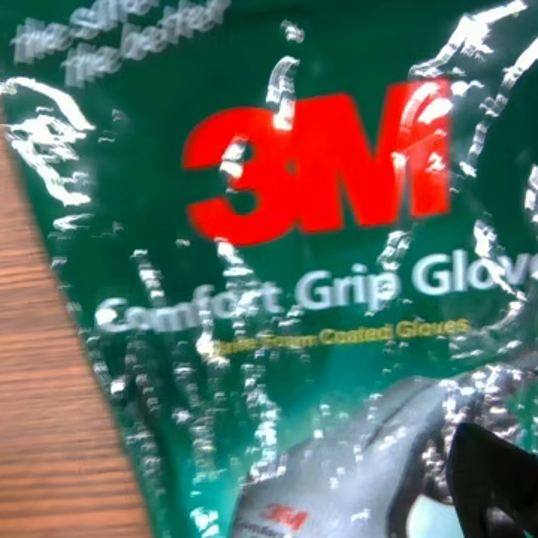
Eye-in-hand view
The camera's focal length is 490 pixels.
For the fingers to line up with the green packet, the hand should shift twenty-eight millimetres to the right.
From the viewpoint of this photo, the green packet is one hundred fifteen millimetres away.
